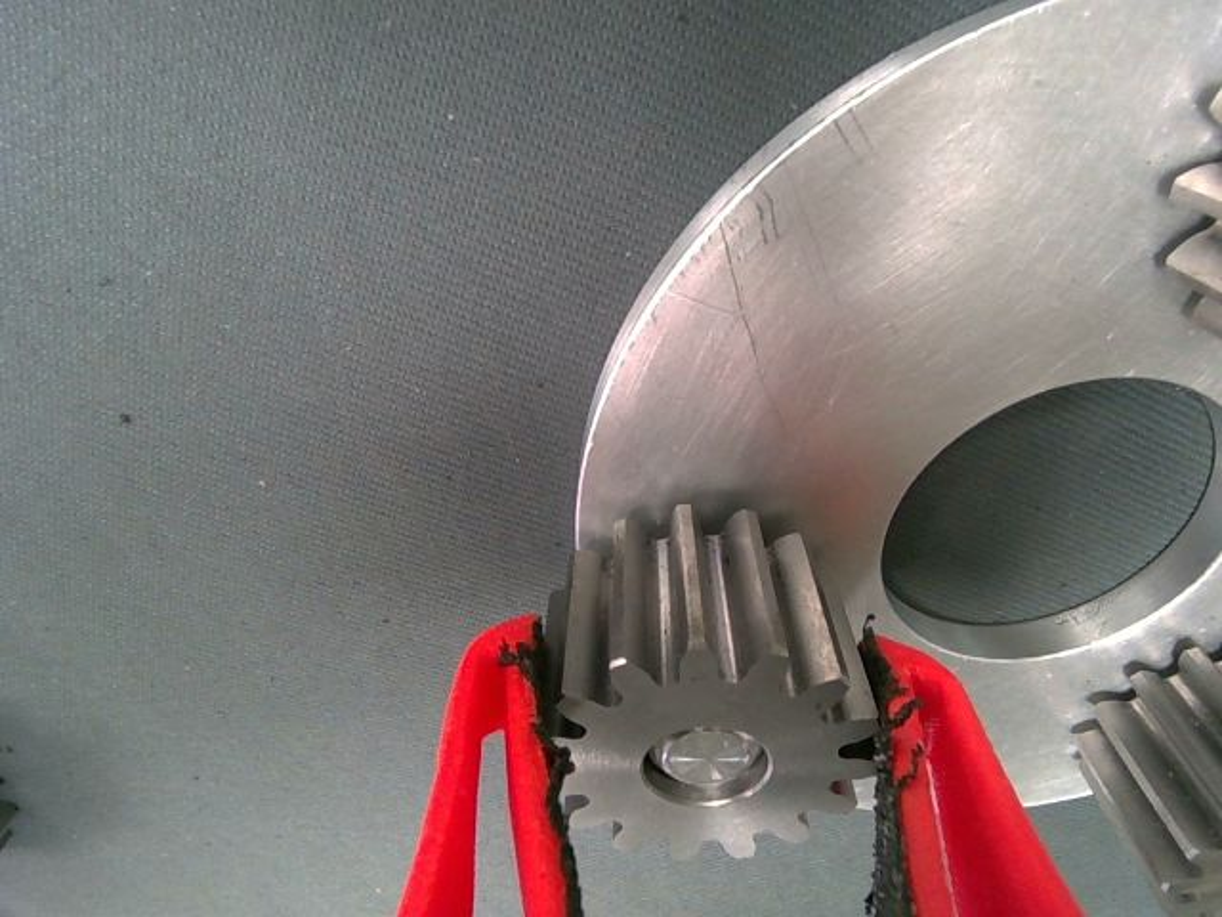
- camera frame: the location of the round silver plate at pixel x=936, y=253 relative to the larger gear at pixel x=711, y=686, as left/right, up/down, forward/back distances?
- 1.0 inches right, 1.9 inches up and 0.1 inches forward
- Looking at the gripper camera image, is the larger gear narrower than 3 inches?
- yes
